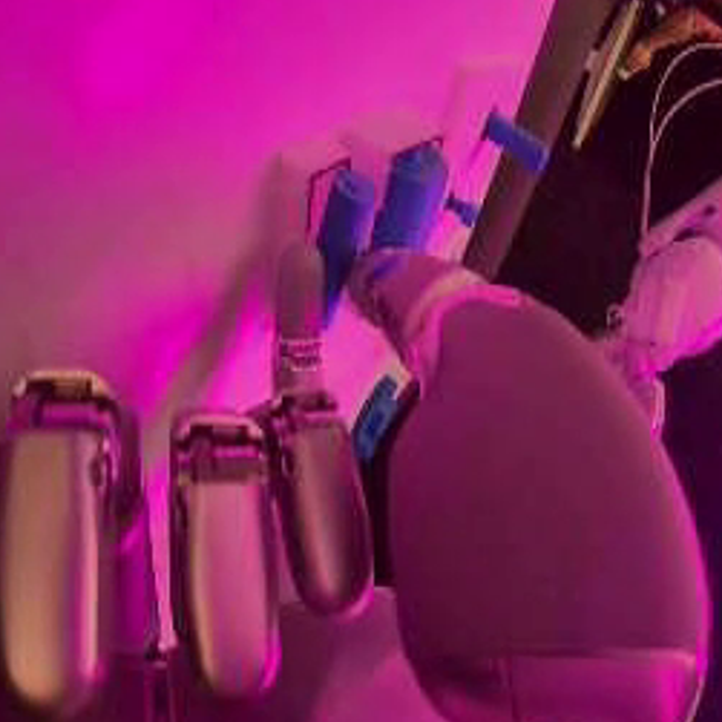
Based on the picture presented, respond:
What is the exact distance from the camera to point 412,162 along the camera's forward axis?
13.3 centimetres

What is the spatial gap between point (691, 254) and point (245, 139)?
14.82 inches

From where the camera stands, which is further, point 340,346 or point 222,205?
point 340,346

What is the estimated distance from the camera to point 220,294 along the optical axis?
0.389ft

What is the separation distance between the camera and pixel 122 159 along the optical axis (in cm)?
7.0

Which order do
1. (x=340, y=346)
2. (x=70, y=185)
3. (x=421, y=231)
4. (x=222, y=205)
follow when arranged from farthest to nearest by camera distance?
(x=340, y=346)
(x=421, y=231)
(x=222, y=205)
(x=70, y=185)

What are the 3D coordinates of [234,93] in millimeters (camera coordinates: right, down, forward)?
(-32, -54, 85)

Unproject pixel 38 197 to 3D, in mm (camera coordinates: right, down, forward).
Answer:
(-63, -26, 57)

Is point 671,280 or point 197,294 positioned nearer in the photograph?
point 197,294

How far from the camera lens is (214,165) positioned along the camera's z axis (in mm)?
92

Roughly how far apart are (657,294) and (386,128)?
12.08 inches

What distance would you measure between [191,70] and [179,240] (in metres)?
0.036

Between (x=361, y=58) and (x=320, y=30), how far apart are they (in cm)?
2.3

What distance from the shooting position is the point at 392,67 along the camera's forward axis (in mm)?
130

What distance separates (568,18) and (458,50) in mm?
263

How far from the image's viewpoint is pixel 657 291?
0.959ft

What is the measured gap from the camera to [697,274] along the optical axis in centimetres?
26.4

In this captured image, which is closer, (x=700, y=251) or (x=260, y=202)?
(x=260, y=202)

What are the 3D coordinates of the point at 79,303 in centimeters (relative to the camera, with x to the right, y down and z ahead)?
(-6.6, -1.1, 7.6)

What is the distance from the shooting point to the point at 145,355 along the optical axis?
0.337ft

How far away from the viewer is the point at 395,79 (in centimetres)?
13.5

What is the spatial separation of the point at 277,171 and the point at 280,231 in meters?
0.018

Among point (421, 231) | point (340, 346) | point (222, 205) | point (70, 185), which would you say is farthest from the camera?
point (340, 346)
